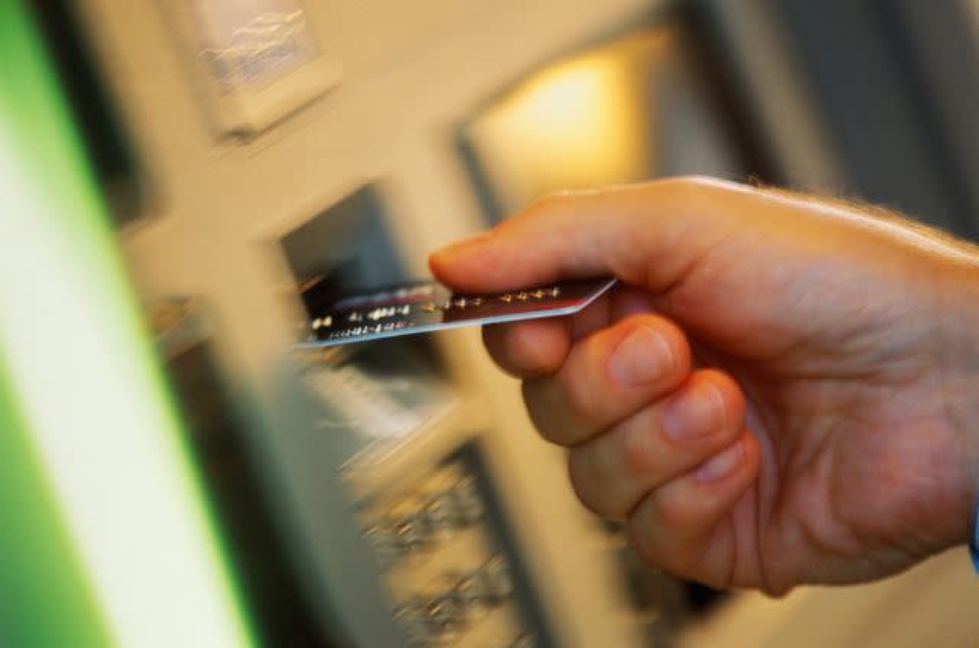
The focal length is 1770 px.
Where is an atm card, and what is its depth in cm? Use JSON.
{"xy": [441, 309], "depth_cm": 46.4}
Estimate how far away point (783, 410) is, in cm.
56.6
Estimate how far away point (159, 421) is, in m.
0.43
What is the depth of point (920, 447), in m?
0.54
